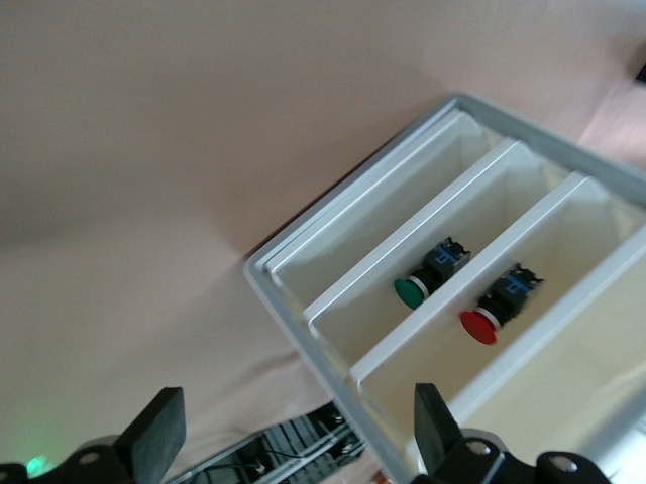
How far should I advance the hand so its fingertips are level with the red-capped button near (476, 323)? Roughly 7.7 inches.
how far left or right do the fingers have to go to be in line with the red-capped button near (476, 323) Right: 5.9 inches.
